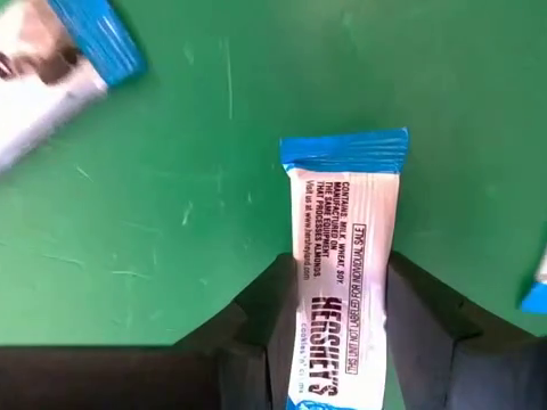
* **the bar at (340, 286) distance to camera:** 10 cm
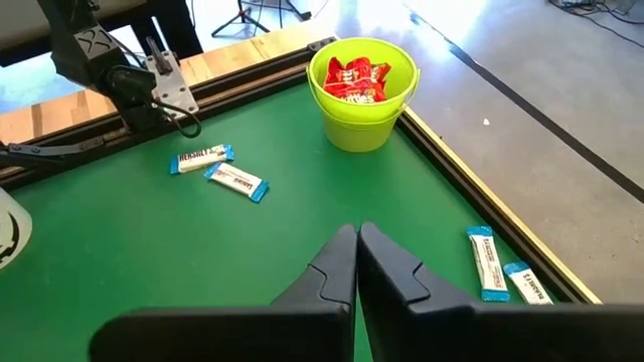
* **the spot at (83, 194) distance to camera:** 47 cm
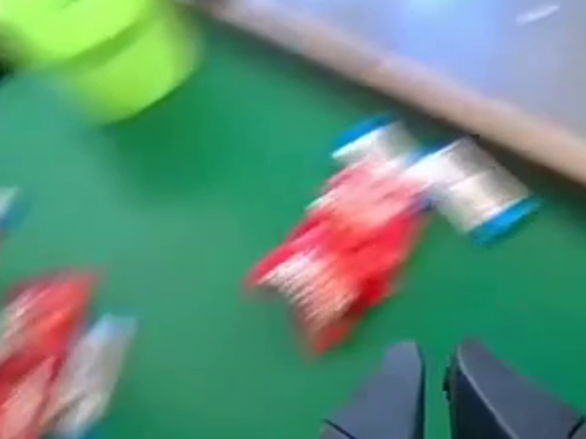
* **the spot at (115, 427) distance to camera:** 42 cm
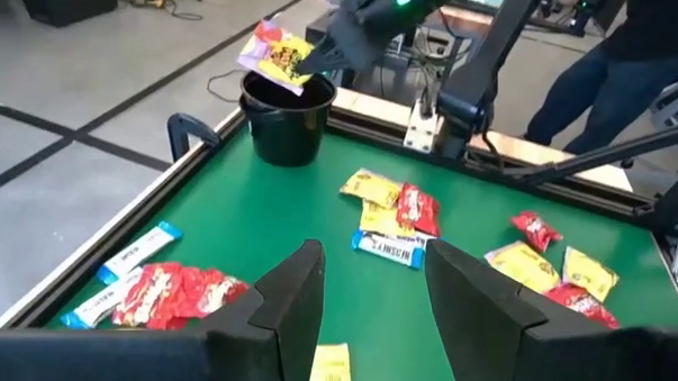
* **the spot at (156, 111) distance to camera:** 218 cm
